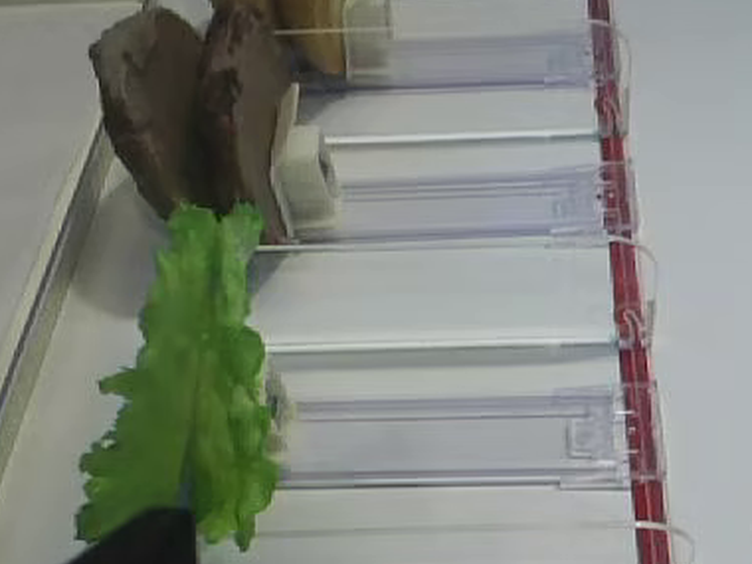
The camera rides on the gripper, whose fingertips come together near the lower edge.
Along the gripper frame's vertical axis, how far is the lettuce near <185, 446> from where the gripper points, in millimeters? It's 51 mm down.
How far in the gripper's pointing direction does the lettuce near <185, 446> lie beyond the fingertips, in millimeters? 133 mm along the approach axis.
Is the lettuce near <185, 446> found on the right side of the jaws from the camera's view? no
